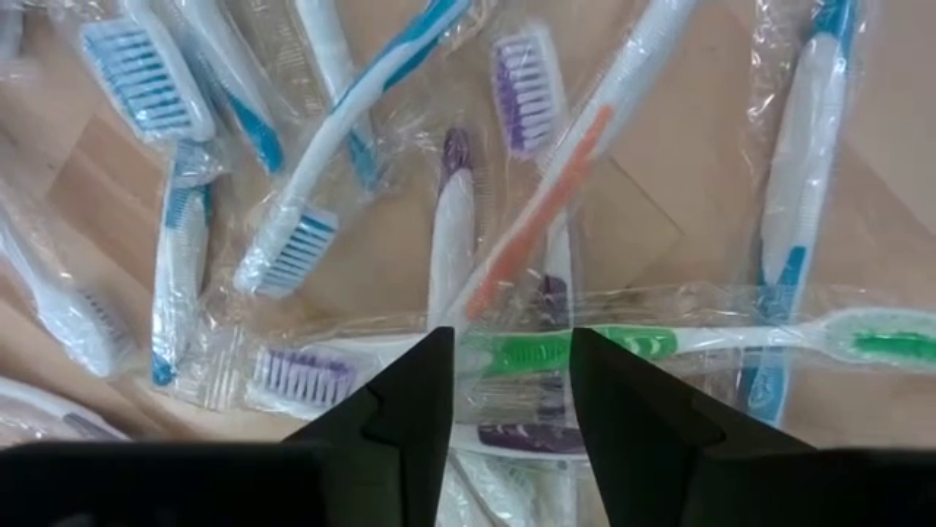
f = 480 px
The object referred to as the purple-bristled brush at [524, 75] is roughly 28 millimeters long.
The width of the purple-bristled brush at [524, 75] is 17 millimeters.
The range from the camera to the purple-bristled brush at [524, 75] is 115 millimeters.
